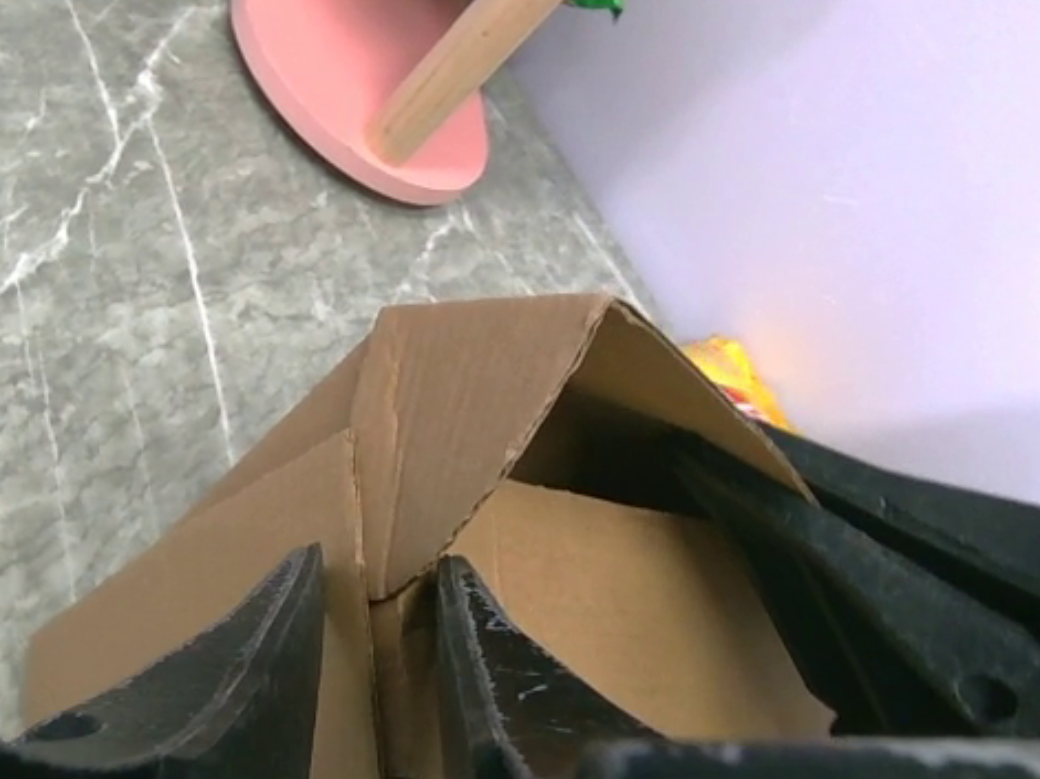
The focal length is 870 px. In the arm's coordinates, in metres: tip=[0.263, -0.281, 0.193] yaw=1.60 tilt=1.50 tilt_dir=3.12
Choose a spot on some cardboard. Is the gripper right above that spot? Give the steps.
Cardboard: pixel (489, 431)
Spot straight below the gripper: (380, 571)
Gap right in the picture ≈ 0.005 m
Gap up in the picture ≈ 0.019 m
Picture right, in the arm's axes = (cos(yaw), sin(yaw)) = (cos(1.60), sin(1.60)) = (-0.029, 1.000)
Picture up, in the arm's axes = (-sin(yaw), cos(yaw)) = (-1.000, -0.029)
Move = gap right × picture right + gap up × picture up = 0.005 × (-0.029, 1.000) + 0.019 × (-1.000, -0.029) = (-0.019, 0.004) m
Goal = tip + move = (0.263, -0.281) + (-0.019, 0.004) = (0.244, -0.277) m
Length of the move = √((-0.019)² + 0.004²) = 0.019 m
Lined up (within 0.02 m)? 0.019 < 0.02, so yes
